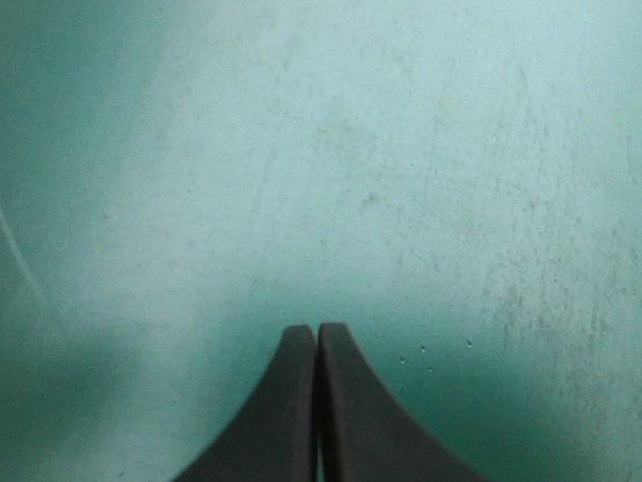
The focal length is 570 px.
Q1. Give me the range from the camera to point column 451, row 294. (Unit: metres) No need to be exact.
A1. 0.32 metres

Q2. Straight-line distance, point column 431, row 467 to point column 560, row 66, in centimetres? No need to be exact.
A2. 39 centimetres

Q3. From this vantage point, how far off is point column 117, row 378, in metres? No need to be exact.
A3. 0.23 metres

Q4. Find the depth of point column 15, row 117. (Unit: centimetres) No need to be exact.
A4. 22 centimetres

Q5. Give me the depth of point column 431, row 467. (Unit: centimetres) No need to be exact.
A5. 7 centimetres

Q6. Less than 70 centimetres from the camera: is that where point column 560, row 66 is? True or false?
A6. true

